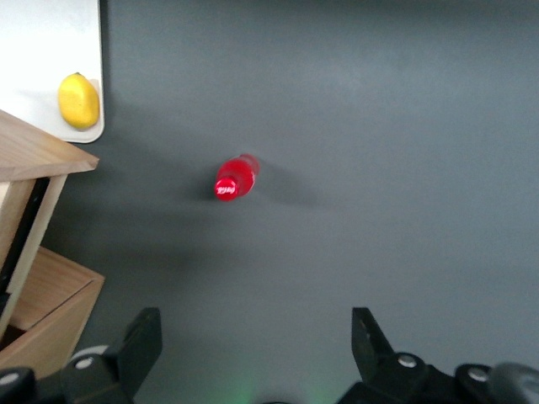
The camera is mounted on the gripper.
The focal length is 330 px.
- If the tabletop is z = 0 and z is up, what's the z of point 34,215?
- 22.5 cm
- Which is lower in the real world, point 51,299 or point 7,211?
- Point 51,299
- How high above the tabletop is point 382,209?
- 0.0 cm
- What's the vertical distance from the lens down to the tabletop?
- 55.7 cm
